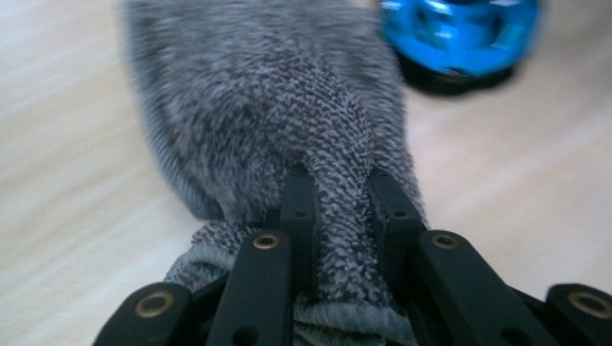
* **point (x=3, y=238) depth value:** 12.0 centimetres
* **sensor-to-point (x=251, y=196) distance:** 9.5 centimetres
* **nearest pick (point (x=108, y=302), point (x=399, y=268)):** point (x=399, y=268)
* **depth gap point (x=448, y=72) vs point (x=329, y=216):** 4.6 centimetres
* **distance camera to point (x=143, y=280):** 11.4 centimetres
* **distance from point (x=399, y=268) to point (x=448, y=72):** 9.5 centimetres
